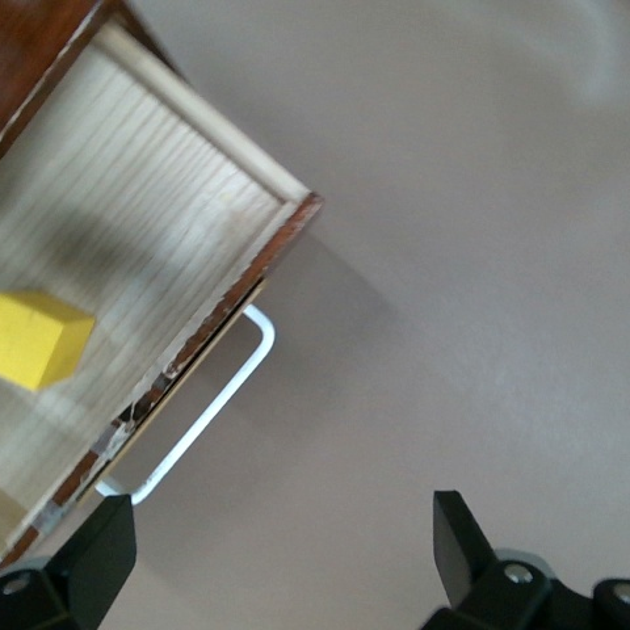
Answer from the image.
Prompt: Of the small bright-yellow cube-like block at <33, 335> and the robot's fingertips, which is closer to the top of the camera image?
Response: The small bright-yellow cube-like block at <33, 335>.

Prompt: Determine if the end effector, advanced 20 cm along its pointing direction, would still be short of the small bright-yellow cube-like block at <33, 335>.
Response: No.

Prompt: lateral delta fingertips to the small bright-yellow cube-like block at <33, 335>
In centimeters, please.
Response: 16.8 left

